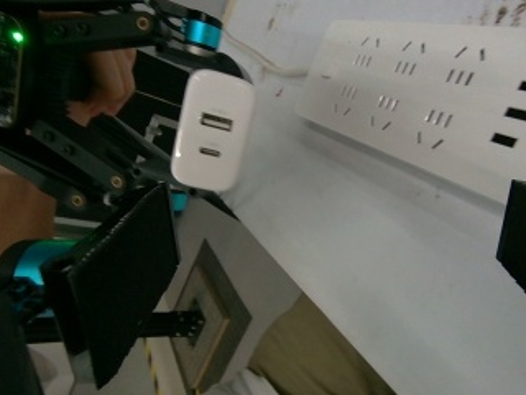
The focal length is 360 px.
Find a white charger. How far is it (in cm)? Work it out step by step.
Position in the image: (219, 96)
Edges: (200, 189), (224, 74)
Span in the image = sqrt((224 - 200)^2 + (189 - 74)^2) = 117 px
Actual span: about 4.8 cm
Distance = focal length * actual span / span in the image = 360 * 4.8 / 117 = 14.8 cm
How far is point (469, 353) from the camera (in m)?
0.20
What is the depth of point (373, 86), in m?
0.25
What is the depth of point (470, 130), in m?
0.19
